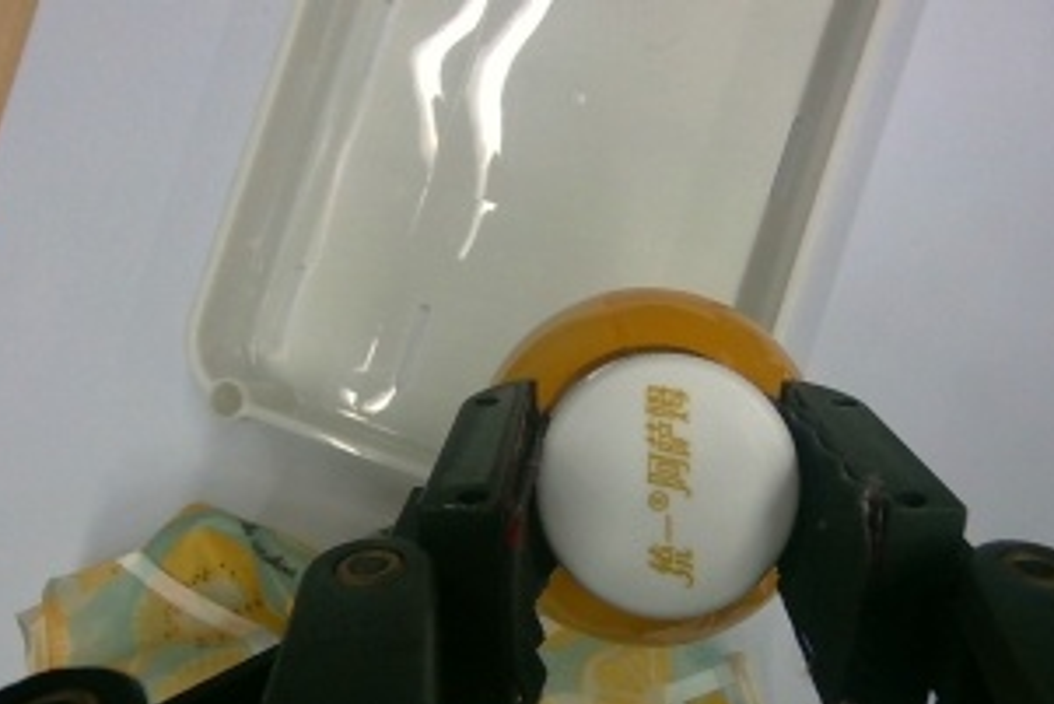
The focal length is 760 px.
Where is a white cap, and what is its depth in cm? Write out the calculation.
Location: (667, 481)
Edge pixels: (667, 355), (667, 618)
Size in pixels = 618 − 355 = 263 px
Real size ≈ 3.2 cm
Distance from the camera = focal length × real size ÷ size in pixels = 760 × 3.2 ÷ 263 = 9.2 cm
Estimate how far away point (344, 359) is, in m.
0.310
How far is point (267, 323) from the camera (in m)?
0.309
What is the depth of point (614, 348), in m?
0.112
